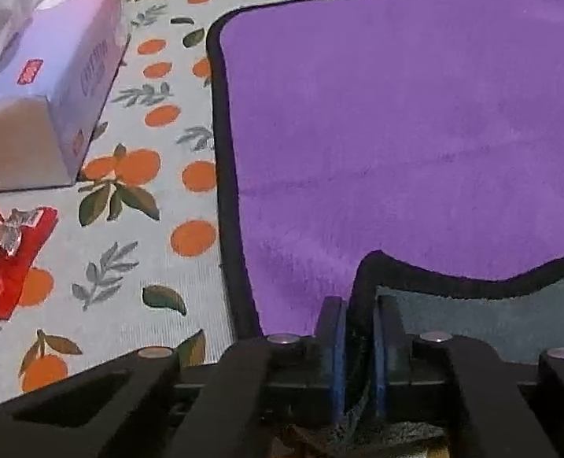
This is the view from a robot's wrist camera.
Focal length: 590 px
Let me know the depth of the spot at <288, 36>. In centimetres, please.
36
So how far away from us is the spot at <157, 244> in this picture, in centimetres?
25
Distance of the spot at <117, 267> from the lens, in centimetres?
24
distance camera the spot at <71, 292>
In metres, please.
0.24
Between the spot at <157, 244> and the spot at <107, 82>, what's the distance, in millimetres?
134
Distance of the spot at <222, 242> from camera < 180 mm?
no
